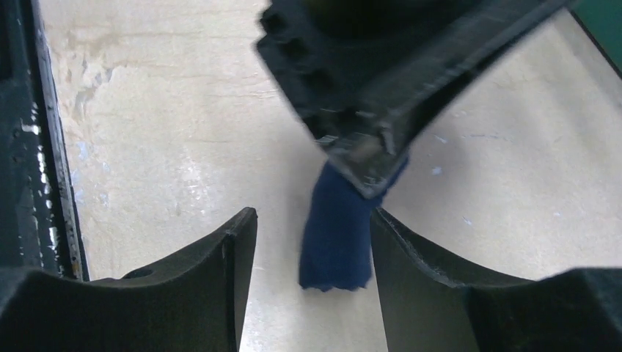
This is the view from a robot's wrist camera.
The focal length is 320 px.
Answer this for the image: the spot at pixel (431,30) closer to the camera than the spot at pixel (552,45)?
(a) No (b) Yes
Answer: (b)
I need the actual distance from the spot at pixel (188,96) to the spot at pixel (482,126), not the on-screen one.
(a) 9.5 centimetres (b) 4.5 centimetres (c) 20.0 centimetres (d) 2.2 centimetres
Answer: (c)
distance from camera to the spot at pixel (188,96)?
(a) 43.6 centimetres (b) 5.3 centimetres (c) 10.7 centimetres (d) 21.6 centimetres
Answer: (d)
